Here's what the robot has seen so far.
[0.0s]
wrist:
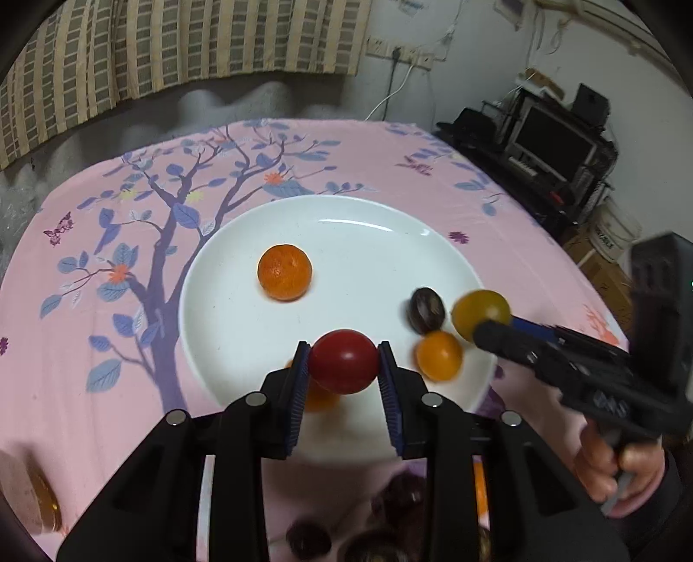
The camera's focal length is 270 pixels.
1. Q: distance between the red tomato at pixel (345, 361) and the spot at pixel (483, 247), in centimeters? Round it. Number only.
29
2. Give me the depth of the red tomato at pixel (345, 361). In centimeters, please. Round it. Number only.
10
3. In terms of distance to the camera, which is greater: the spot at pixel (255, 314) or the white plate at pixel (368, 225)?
white plate at pixel (368, 225)
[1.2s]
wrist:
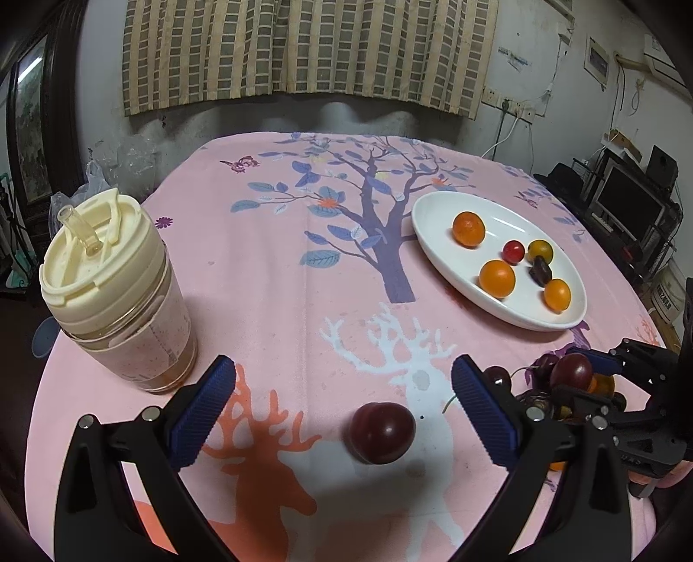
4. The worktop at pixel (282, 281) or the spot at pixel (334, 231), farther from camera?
spot at pixel (334, 231)
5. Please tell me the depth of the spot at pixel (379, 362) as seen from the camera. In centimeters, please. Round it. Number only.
19
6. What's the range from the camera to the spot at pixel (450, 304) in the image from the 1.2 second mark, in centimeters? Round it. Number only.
23
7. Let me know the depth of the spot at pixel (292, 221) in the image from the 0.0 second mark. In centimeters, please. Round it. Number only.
26
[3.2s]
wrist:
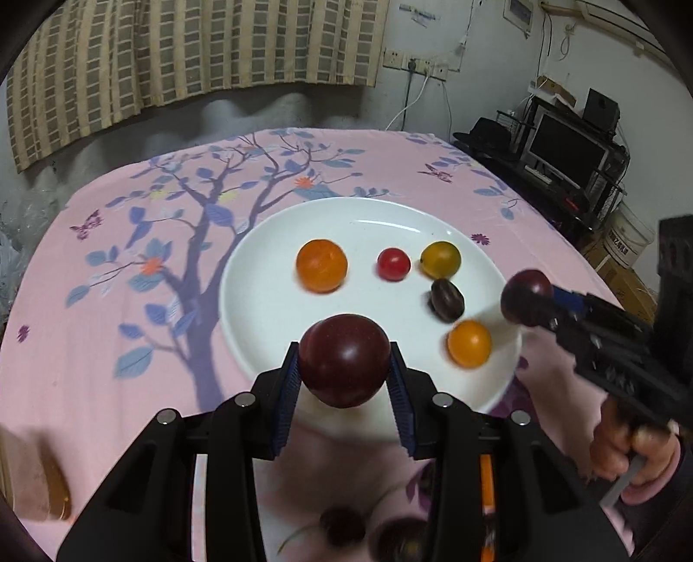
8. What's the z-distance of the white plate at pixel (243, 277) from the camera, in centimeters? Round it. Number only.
21
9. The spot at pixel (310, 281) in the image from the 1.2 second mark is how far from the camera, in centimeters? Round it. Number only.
24
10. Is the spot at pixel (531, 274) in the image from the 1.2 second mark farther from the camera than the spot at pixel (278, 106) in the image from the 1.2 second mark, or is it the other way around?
spot at pixel (278, 106) in the image from the 1.2 second mark
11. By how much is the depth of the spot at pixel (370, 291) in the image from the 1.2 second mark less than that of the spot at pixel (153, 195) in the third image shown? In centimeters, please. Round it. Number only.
7
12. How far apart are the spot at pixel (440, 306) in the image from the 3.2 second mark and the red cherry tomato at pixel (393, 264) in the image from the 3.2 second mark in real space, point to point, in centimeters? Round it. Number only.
6
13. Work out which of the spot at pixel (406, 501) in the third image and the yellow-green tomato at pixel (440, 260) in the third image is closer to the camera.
spot at pixel (406, 501) in the third image
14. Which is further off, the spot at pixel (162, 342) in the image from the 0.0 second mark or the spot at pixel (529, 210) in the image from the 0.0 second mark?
spot at pixel (529, 210) in the image from the 0.0 second mark
